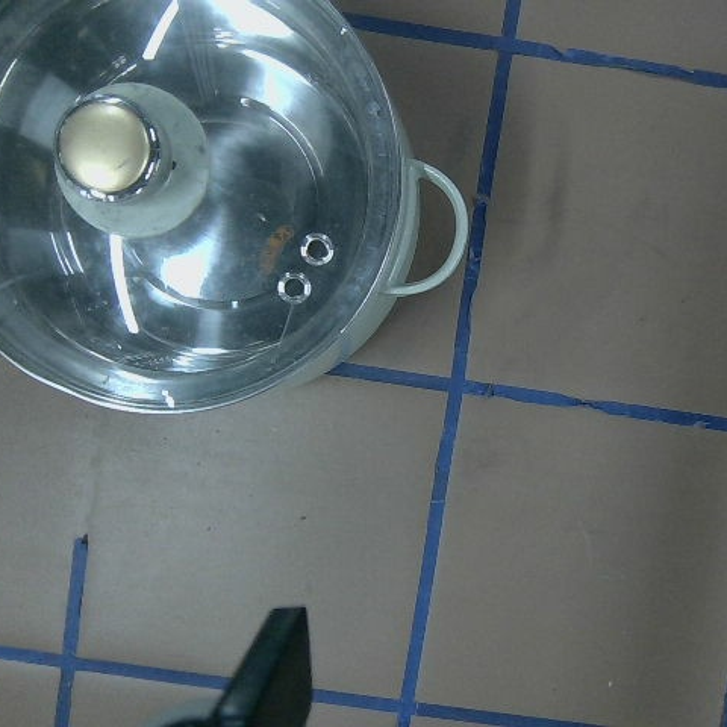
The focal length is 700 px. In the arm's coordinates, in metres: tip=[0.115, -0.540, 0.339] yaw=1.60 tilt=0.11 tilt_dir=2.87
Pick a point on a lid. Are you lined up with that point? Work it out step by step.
Lid: pixel (193, 158)
Going straight down, the gripper lands at: (470, 443)
Error right in the picture ≈ -0.125 m
Error up in the picture ≈ 0.151 m
Picture right, in the arm's axes = (cos(yaw), sin(yaw)) = (cos(1.60), sin(1.60)) = (-0.029, 1.000)
Picture up, in the arm's axes = (-sin(yaw), cos(yaw)) = (-1.000, -0.029)
Move = error right · picture right + error up · picture up = -0.125 · (-0.029, 1.000) + 0.151 · (-1.000, -0.029) = (-0.147, -0.129) m
Goal = tip + move = (0.115, -0.540) + (-0.147, -0.129) = (-0.032, -0.669) m
Length of the move = √((-0.147)² + (-0.129)²) = 0.196 m
Lined up (within 0.02 m)? 0.196 ≥ 0.02, so no
